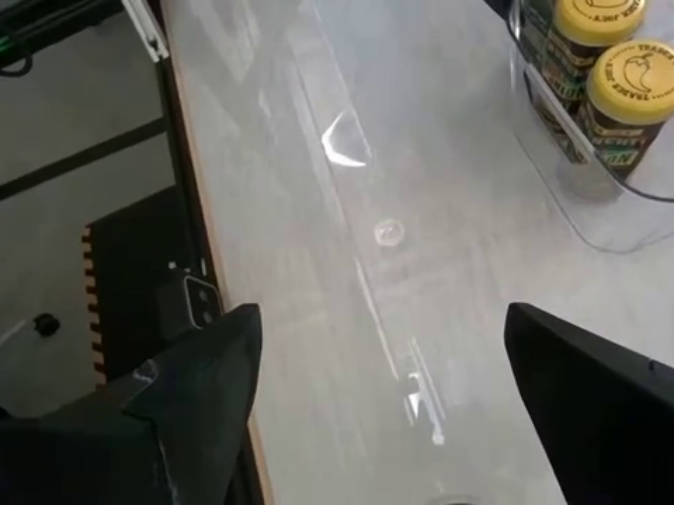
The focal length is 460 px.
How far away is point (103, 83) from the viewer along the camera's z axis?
182.6 cm

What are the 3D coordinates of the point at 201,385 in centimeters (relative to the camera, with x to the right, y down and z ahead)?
(-2.0, 2.0, 7.0)

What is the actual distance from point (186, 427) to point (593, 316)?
1.037 feet

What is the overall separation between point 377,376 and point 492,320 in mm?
92

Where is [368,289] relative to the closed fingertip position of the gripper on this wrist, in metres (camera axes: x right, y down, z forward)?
(0.011, 0.010, 0.251)

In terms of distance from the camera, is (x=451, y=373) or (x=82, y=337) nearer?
(x=451, y=373)

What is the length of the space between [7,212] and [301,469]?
1.836 metres

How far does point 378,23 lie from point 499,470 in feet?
1.332

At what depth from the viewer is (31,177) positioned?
173.6 centimetres

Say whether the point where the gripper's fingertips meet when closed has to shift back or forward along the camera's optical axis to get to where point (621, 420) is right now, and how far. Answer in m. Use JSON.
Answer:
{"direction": "back", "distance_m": 0.038}

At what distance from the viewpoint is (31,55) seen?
584 mm

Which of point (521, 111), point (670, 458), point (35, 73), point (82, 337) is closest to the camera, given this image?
point (670, 458)

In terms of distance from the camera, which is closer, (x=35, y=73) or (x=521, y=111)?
(x=521, y=111)

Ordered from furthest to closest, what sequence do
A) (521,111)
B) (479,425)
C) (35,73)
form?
1. (35,73)
2. (521,111)
3. (479,425)

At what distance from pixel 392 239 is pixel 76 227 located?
5.050 feet

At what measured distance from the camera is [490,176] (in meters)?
0.366

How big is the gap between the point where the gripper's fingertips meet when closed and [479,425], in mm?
235

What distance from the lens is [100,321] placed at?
1.419 metres

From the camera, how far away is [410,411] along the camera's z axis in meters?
0.320

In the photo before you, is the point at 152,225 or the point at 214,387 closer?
the point at 214,387

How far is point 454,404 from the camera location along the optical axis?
0.315 metres

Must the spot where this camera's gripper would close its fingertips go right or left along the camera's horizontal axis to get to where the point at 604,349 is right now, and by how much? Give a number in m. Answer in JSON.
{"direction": "right", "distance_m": 0.034}

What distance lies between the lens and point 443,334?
1.092ft

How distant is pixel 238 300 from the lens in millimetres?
385

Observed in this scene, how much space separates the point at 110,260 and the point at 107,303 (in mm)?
147

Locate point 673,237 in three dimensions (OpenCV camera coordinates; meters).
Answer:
(0.236, -0.010, 0.313)

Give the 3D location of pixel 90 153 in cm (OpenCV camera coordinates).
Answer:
(-90.2, -36.3, 170.5)
